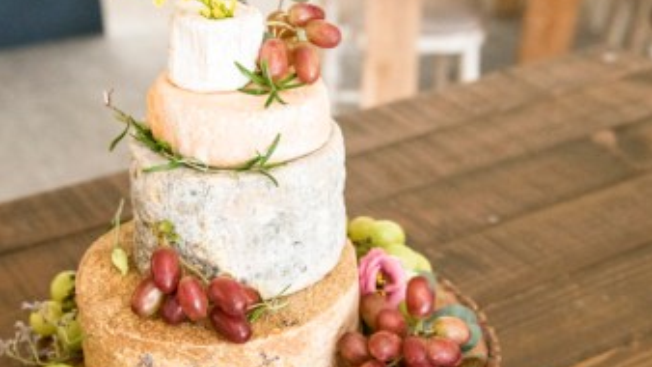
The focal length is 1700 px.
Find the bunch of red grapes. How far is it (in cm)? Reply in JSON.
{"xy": [398, 354], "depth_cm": 103.8}
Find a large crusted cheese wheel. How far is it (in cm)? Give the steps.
Pixel: (207, 354)
Edge pixels: (80, 321), (334, 356)
Span in the image = sqrt((334 - 80)^2 + (356 - 321)^2) = 256 px
Real span ≈ 15.4 cm
Depth = focal length * real span / span in the image = 1700 * 15.4 / 256 = 102.3 cm
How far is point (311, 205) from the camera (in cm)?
101.9
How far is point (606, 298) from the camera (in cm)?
121.5
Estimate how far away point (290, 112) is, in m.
0.992
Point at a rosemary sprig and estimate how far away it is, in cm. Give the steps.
Pixel: (186, 161)
Edge pixels: (118, 134), (278, 182)
Span in the image = sqrt((278 - 118)^2 + (182 - 134)^2) = 167 px
Real span ≈ 10.0 cm
Depth = focal length * real span / span in the image = 1700 * 10.0 / 167 = 101.8 cm
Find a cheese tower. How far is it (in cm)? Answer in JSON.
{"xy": [230, 230], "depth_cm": 100.5}
